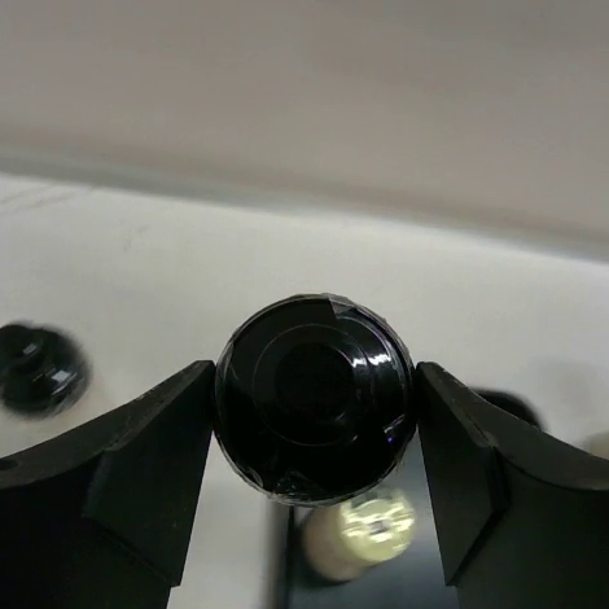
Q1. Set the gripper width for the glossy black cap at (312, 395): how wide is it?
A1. About 52 millimeters across.

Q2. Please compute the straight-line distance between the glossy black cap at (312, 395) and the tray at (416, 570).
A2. I get 339 millimeters.

